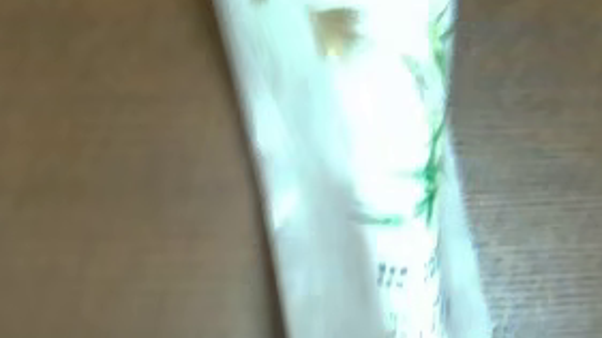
Does the surface at (414, 11) lie farther from the camera than the surface at (249, 326)?
A. No
B. Yes
Answer: A. No
Can you tell me which is farther away, the surface at (324, 22) or the surface at (73, 266)?
A. the surface at (324, 22)
B. the surface at (73, 266)
Answer: B. the surface at (73, 266)
How far does the camera sit from the surface at (183, 99)?
A. 103 mm
B. 176 mm
Answer: B. 176 mm
how far apart the surface at (183, 99) and the surface at (414, 11)
A. 40 mm
B. 70 mm
Answer: B. 70 mm
Report the depth value at the surface at (247, 274).
A. 434 mm
B. 945 mm
C. 200 mm
Answer: C. 200 mm
What's the distance from my viewpoint to the surface at (521, 287)?
A. 222 mm
B. 153 mm
Answer: A. 222 mm
Estimate, in the real 3D scene, the distance from the surface at (249, 326) to the surface at (247, 274). Use mm.
Answer: 17 mm.
